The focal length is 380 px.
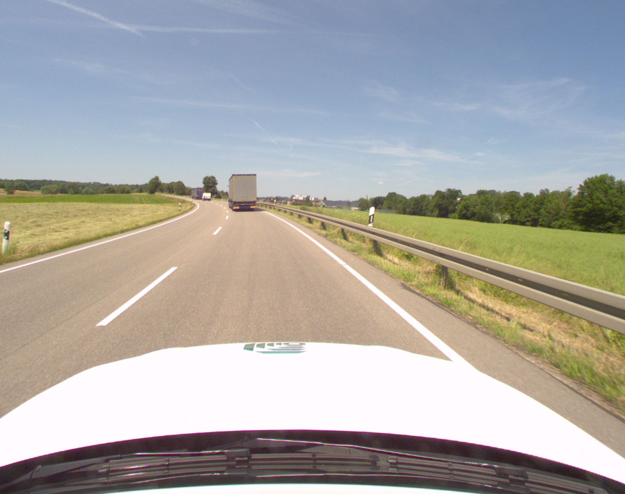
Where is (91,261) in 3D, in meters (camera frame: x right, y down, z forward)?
(-5.77, 0.39, 9.43)

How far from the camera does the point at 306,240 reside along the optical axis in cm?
1347

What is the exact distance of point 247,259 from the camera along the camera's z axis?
9581mm

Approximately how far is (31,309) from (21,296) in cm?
92

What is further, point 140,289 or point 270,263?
point 270,263

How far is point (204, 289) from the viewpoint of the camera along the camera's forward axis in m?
6.45

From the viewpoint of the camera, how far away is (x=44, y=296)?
19.6 ft

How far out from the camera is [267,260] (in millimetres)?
9427

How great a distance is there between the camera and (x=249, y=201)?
3914 centimetres

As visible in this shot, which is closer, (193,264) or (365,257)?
(193,264)

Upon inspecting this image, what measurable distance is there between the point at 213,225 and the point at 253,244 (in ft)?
31.7

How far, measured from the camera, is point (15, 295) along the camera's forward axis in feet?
19.4

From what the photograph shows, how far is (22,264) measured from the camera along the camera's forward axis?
9.02 meters

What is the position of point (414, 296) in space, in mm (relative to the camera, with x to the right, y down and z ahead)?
(1488, 708, 6174)

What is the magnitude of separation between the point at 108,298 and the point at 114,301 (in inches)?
9.0

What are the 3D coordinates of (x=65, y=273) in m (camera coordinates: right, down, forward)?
(-5.35, 0.59, 7.80)

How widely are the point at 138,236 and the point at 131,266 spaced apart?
309 inches

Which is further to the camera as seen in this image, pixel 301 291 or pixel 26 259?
pixel 26 259

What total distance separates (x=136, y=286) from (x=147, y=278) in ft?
1.89

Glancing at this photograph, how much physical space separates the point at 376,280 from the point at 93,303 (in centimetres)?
474

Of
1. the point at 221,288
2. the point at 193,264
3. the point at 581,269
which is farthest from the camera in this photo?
the point at 581,269

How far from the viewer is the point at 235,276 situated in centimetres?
759

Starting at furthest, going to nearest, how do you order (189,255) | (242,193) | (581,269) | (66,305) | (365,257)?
(242,193), (581,269), (189,255), (365,257), (66,305)
